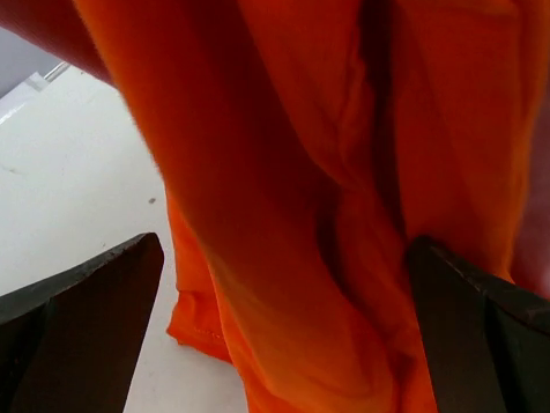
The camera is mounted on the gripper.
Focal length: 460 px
Camera-to-surface at (437, 315) range, in inches? Digits only.
Answer: 5
If you measured straight from the surface at (146, 397) to the surface at (99, 280) with a ruler, what would you get, in inches? Digits only.
Answer: 10
What's nearer the camera in this picture, the surface at (519, 380) or the surface at (99, 280)?
Answer: surface at (519, 380)
Tell me how far into the scene the surface at (52, 189) sits, measured from the camera. [inches] Digits only.
Answer: 17
Tell me if the surface at (470, 89) is nearer to the camera than 1.7 in. Reply YES or NO.
Answer: NO.
